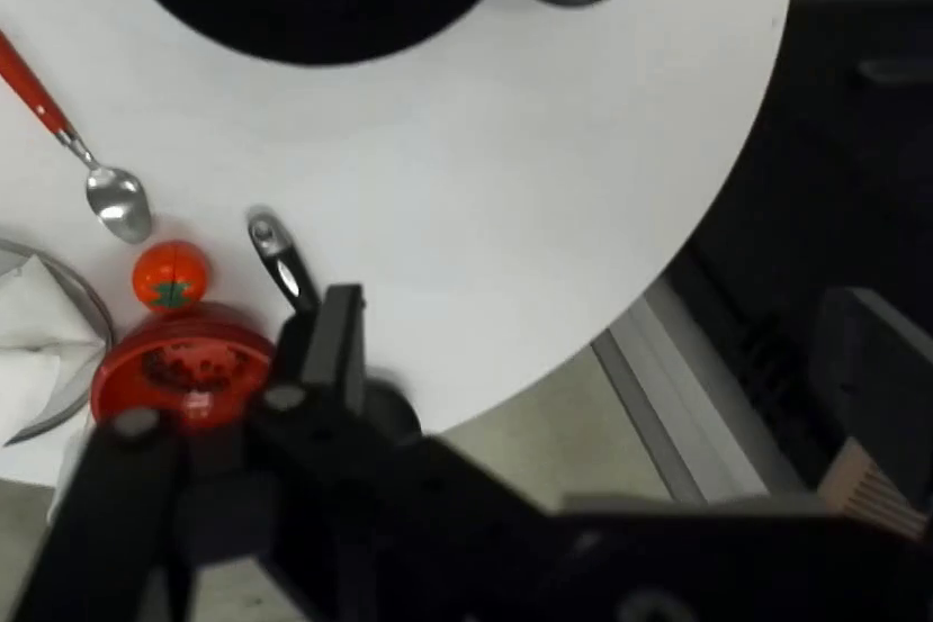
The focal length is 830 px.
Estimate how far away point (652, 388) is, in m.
1.091
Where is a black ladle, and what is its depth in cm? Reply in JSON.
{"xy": [283, 262], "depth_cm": 67.9}
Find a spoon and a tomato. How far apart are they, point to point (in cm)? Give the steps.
Spoon: pixel (56, 124), depth ≈ 58.1 cm
Tomato: pixel (169, 275), depth ≈ 64.9 cm
Gap in the image plane ≈ 12.5 cm
Depth gap = 64.9 - 58.1 = 6.8 cm
Total distance = √(gap in the image plane² + depth gap²) = √(12.5² + 6.8²) = 14.2 cm
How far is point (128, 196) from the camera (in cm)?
62.5
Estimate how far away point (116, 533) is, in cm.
8.8
